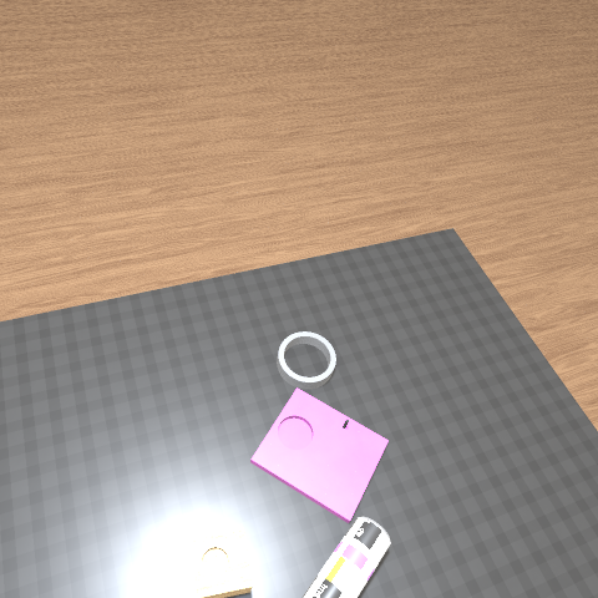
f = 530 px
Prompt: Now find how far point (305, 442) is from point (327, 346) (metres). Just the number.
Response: 0.161

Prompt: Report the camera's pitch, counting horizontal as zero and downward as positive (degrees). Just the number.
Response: 53

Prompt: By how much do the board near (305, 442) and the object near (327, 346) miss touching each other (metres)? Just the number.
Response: 0.006

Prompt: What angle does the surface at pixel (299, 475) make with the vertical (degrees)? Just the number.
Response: 90

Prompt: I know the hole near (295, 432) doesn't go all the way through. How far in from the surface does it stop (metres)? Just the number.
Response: 0.010

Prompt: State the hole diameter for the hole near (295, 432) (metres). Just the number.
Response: 0.053

